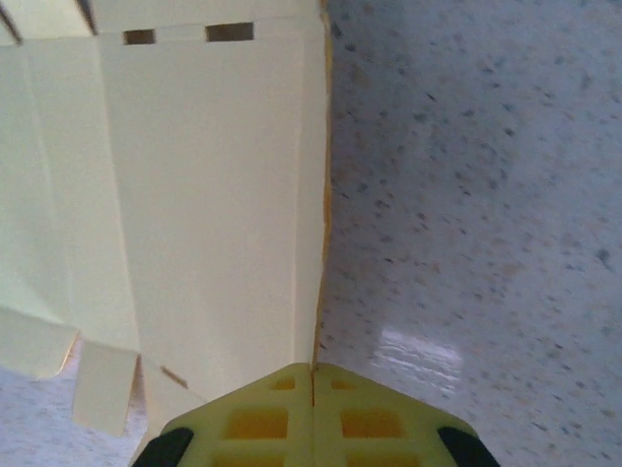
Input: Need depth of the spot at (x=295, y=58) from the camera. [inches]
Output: ~5 inches
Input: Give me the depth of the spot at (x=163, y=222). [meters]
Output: ~0.17 meters
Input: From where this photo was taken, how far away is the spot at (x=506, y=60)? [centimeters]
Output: ~12 centimeters
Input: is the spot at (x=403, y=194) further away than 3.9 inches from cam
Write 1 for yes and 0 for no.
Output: 1
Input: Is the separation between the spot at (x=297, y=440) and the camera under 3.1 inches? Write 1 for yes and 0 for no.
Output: 1
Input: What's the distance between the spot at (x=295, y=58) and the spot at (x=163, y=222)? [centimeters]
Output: ~9 centimeters
